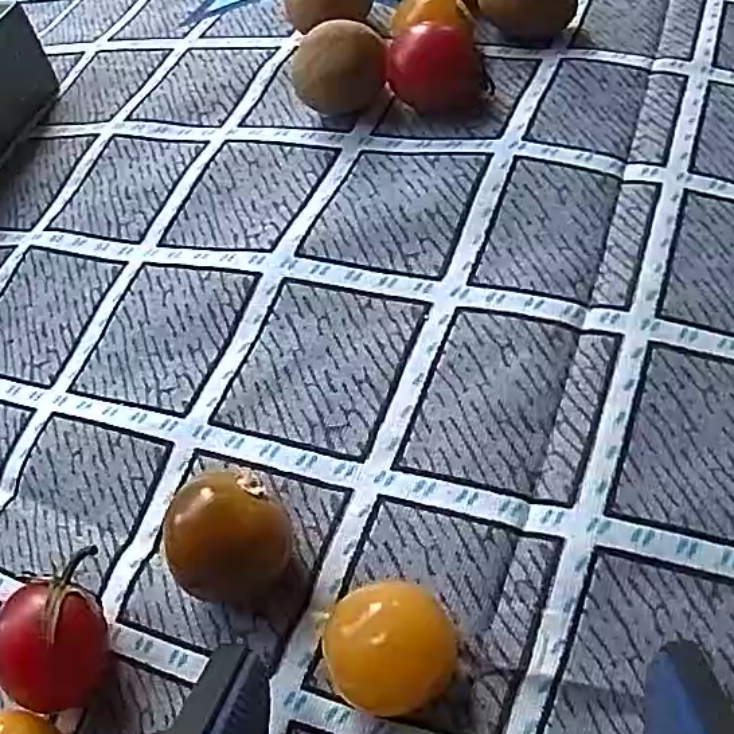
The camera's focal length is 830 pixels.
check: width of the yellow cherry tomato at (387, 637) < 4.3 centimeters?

Yep.

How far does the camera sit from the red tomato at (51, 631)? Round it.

Around 12 centimeters.

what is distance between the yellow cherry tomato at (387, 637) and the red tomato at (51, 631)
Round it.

Around 6 centimeters.

